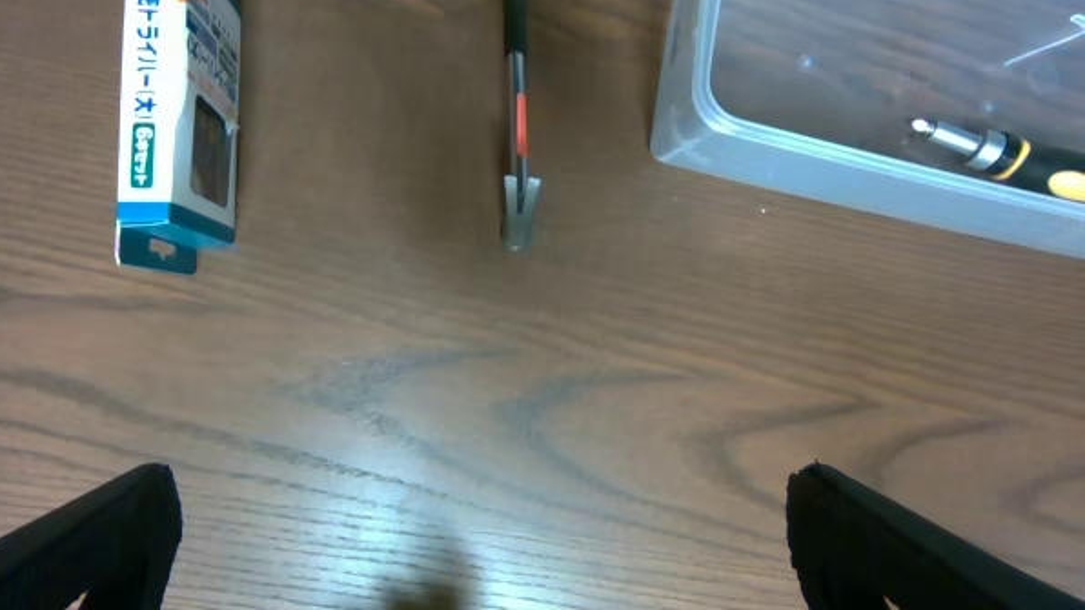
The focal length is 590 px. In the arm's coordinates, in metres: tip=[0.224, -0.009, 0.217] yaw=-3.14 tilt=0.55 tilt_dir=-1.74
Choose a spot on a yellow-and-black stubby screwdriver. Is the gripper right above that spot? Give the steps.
Yellow-and-black stubby screwdriver: pixel (1042, 170)
Spot straight below the gripper: (461, 380)
Gap right in the image ≈ 0.334 m
Gap up in the image ≈ 0.123 m
Image right, in the arm's axes = (cos(yaw), sin(yaw)) = (cos(-3.14), sin(-3.14)) = (-1.000, -0.002)
Image up, in the arm's axes = (-sin(yaw), cos(yaw)) = (0.002, -1.000)
Move = gap right · image right + gap up · image up = 0.334 · (-1.000, -0.002) + 0.123 · (0.002, -1.000) = (-0.334, -0.124) m
Goal = tip + move = (0.224, -0.009) + (-0.334, -0.124) = (-0.110, -0.133) m
Distance to move = √((-0.334)² + (-0.124)²) = 0.356 m
Lined up (within 0.02 m)? 0.356 ≥ 0.02, so no
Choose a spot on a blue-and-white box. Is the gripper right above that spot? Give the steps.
Blue-and-white box: pixel (181, 20)
Spot straight below the gripper: (461, 380)
Gap right in the image ≈ -0.124 m
Gap up in the image ≈ 0.156 m
Image right, in the arm's axes = (cos(yaw), sin(yaw)) = (cos(-3.14), sin(-3.14)) = (-1.000, -0.002)
Image up, in the arm's axes = (-sin(yaw), cos(yaw)) = (0.002, -1.000)
Move = gap right · image right + gap up · image up = -0.124 · (-1.000, -0.002) + 0.156 · (0.002, -1.000) = (0.124, -0.156) m
Goal = tip + move = (0.224, -0.009) + (0.124, -0.156) = (0.348, -0.165) m
Distance to move = √(0.124² + (-0.156)²) = 0.199 m
Lined up (within 0.02 m)? 0.199 ≥ 0.02, so no
